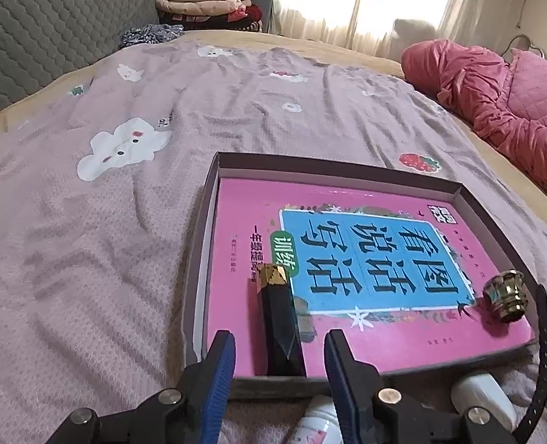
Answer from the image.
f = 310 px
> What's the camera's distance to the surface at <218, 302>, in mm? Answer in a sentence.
The z-distance from the camera to the surface at <218, 302> is 193 millimetres.
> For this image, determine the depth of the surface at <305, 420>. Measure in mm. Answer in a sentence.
Measured from the camera, the surface at <305, 420> is 135 millimetres away.
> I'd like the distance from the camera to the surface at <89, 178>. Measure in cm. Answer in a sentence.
In camera coordinates, the surface at <89, 178> has a depth of 28 centimetres.
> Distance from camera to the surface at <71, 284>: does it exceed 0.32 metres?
no
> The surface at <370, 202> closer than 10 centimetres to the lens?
no
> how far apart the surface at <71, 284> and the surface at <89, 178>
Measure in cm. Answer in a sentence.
Taking depth into account, the surface at <71, 284> and the surface at <89, 178> are 14 centimetres apart.
